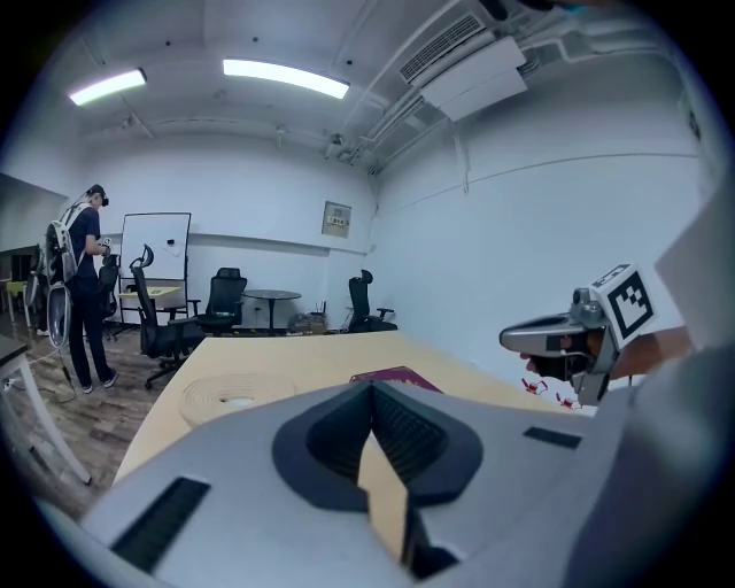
the point at (358,178) camera depth ... 2.68 m
Distance (the point at (348,144), the point at (339,204)) ... 0.98 m
camera range to the point at (388,294) ... 2.50 m
estimated 3D distance, the point at (423,374) to the point at (254,167) ... 3.14 m
Euclidean distance the point at (343,241) to the point at (358,178) ... 1.19 m
